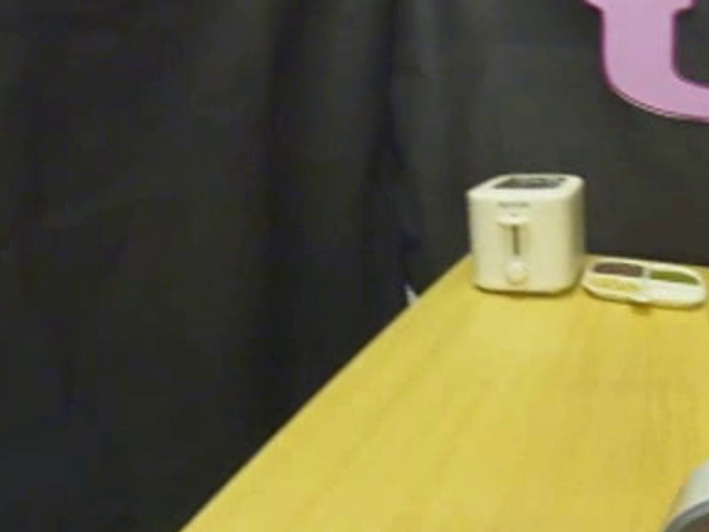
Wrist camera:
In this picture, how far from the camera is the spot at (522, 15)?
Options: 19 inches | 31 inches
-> 31 inches
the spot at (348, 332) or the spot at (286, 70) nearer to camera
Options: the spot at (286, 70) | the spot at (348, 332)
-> the spot at (286, 70)
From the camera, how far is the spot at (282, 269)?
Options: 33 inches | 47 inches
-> 33 inches
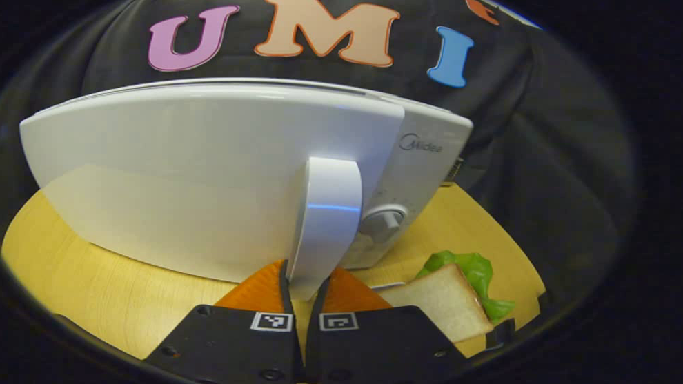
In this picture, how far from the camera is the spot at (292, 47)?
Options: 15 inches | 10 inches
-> 15 inches
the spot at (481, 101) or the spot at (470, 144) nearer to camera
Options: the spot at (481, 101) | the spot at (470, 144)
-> the spot at (481, 101)
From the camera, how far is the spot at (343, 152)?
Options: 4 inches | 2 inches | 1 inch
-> 4 inches
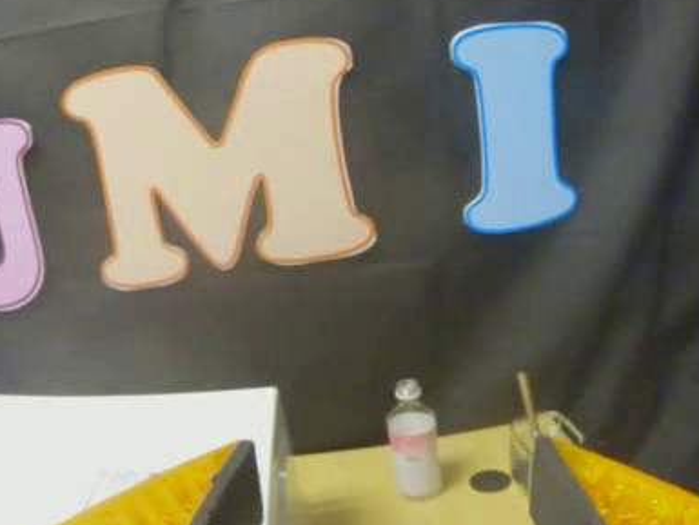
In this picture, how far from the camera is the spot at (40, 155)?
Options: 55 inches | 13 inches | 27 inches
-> 27 inches
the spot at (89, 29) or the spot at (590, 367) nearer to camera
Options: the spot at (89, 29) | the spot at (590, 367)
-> the spot at (89, 29)
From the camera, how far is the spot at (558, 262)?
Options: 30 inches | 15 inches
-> 30 inches
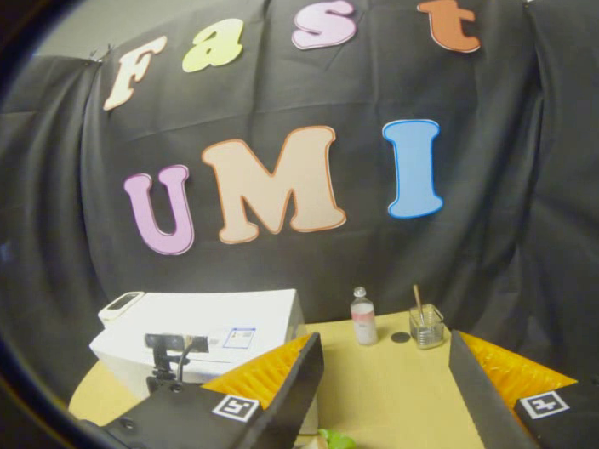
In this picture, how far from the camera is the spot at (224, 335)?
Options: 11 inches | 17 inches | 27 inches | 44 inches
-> 17 inches
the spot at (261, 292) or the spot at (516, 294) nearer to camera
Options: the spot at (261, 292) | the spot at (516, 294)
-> the spot at (261, 292)
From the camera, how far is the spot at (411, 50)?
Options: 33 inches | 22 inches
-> 22 inches
